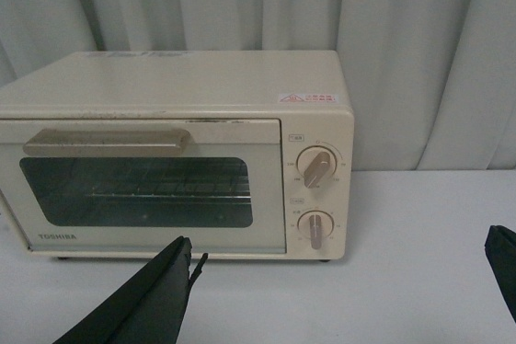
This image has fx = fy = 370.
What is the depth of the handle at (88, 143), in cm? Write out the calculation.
Physical span ≈ 13.7 cm
Edge pixels: (27, 143), (185, 143)
Apparent span = 185 − 27 = 158 px
Distance = focal length × physical span / apparent span = 370 × 13.7 / 158 = 32.1 cm
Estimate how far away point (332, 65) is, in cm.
41.6
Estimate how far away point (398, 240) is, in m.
0.469
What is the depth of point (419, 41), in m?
0.474
